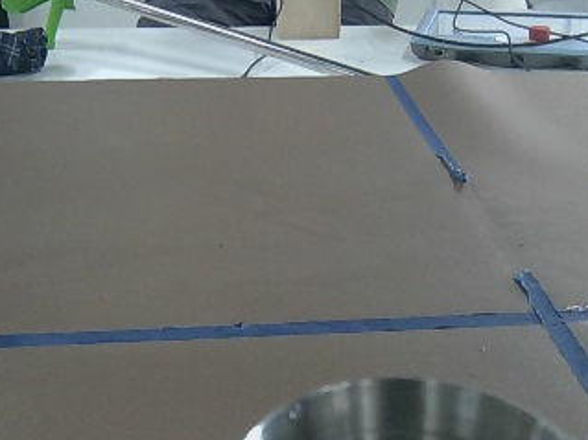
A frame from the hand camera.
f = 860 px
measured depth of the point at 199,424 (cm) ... 30.3
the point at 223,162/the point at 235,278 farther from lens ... point at 223,162
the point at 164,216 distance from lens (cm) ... 46.9
